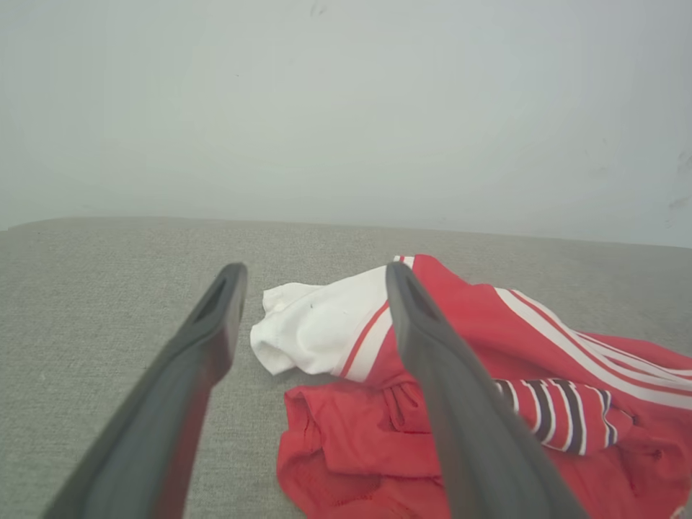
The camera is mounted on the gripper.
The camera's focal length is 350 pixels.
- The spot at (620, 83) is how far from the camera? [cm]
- 55.5cm
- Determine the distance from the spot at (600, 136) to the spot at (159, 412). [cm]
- 74.9cm
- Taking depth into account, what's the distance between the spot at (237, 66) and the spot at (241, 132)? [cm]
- 9.1cm
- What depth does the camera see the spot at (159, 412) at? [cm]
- 6.1cm
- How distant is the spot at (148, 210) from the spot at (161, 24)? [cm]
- 28.3cm
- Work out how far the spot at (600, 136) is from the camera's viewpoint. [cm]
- 59.9cm
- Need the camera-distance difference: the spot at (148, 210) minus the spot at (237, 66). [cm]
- 9.3cm
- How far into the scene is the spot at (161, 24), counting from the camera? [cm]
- 44.4cm
